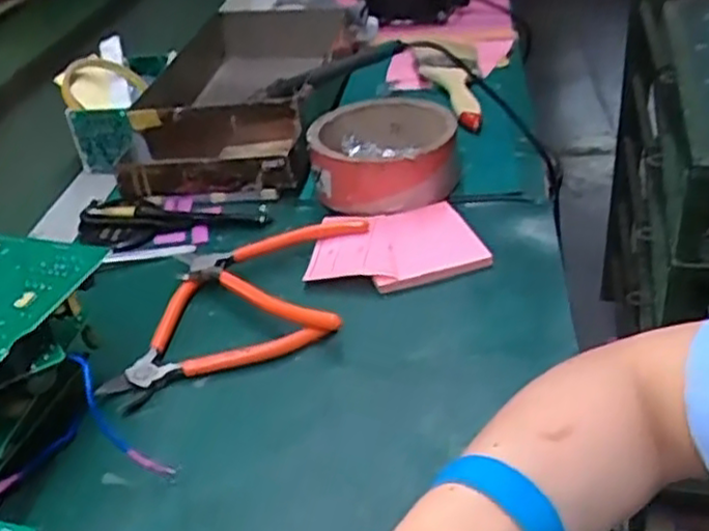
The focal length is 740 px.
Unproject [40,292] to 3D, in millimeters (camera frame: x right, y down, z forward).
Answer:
(-167, 15, 397)

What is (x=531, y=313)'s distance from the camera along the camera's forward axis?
495mm

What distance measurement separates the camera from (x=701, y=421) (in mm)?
305

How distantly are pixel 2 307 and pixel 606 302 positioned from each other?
4.353ft

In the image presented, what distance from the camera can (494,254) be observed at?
0.541 m

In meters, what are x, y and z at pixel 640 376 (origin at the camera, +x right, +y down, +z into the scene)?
(0.132, 0.052, 0.344)

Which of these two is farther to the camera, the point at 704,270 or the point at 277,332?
the point at 704,270

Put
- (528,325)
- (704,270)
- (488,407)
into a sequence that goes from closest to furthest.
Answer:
(488,407) → (528,325) → (704,270)

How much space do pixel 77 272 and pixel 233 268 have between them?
13.8 cm

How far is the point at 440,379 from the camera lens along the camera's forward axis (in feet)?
1.487

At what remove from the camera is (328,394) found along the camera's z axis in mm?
447

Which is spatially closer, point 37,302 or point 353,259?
point 37,302

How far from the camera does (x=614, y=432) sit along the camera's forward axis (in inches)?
12.94

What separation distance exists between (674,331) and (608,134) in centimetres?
248.0

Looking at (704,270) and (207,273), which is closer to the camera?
(207,273)

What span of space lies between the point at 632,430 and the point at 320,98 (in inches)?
17.48

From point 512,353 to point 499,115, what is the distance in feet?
0.889

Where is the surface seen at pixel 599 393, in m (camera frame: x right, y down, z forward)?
(0.112, 0.058, 0.340)

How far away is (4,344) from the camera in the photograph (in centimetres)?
36.5

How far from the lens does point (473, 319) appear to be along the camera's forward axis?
49.4cm

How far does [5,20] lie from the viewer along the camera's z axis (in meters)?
1.166

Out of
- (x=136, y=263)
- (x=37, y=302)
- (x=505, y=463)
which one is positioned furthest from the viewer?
(x=136, y=263)

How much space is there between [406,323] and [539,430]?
172 millimetres
